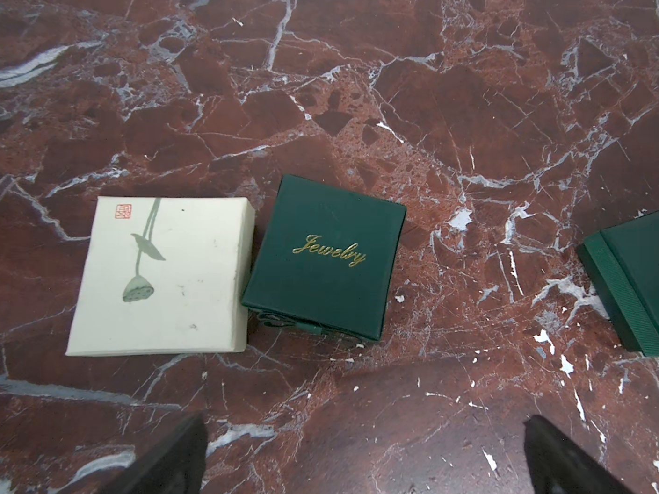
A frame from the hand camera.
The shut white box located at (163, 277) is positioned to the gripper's left.
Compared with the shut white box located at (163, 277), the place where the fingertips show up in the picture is lower.
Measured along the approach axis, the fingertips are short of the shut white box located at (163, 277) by 9.5 cm.
